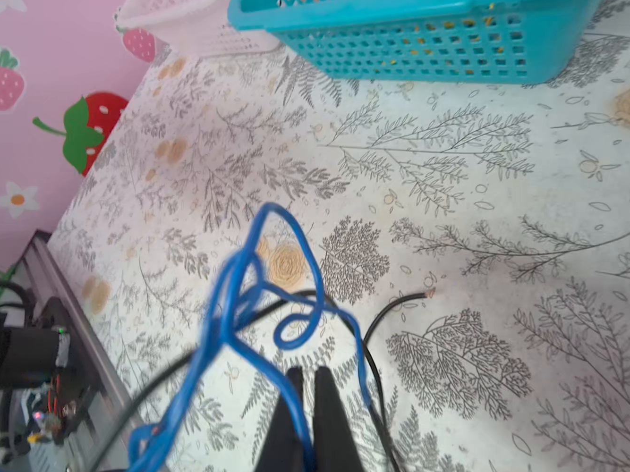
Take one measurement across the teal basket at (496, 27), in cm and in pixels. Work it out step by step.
Real size ≈ 23.5 cm
Opposite edges: (229, 6), (596, 6)
Size in pixels = 596 - 229 = 367 px
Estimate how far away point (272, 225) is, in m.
0.294
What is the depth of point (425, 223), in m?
0.220
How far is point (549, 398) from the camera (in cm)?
15.6
